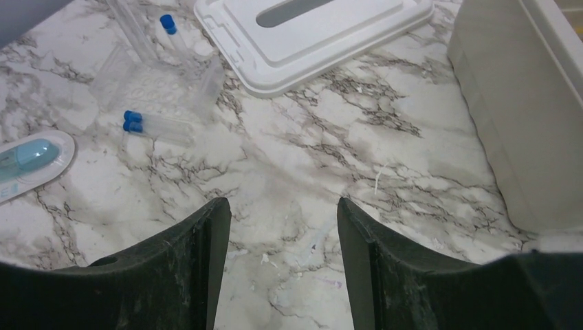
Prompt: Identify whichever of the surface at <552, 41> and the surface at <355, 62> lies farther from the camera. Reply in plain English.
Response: Seen from the camera, of the surface at <552, 41> and the surface at <355, 62> the further one is the surface at <355, 62>.

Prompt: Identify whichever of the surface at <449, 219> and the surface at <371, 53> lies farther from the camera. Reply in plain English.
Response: Seen from the camera, of the surface at <449, 219> and the surface at <371, 53> the further one is the surface at <371, 53>.

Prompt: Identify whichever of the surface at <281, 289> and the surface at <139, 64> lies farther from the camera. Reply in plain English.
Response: Seen from the camera, of the surface at <281, 289> and the surface at <139, 64> the further one is the surface at <139, 64>.

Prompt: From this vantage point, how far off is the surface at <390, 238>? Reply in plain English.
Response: The camera is separated from the surface at <390, 238> by 3.6 inches.

